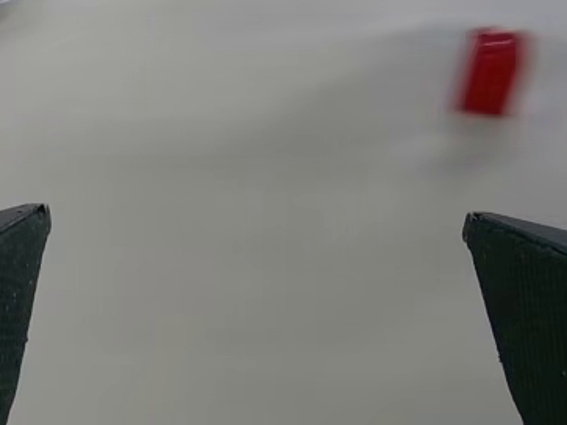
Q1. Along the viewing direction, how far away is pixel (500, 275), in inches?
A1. Around 3.8 inches

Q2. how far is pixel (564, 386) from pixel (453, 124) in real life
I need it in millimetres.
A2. Around 292 millimetres

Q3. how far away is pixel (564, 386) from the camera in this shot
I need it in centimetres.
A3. Around 7.9 centimetres

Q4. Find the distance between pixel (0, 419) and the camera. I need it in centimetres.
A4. Around 7.7 centimetres

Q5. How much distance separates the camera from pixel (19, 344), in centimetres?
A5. Around 8.4 centimetres

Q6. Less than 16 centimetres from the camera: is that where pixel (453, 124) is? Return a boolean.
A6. False

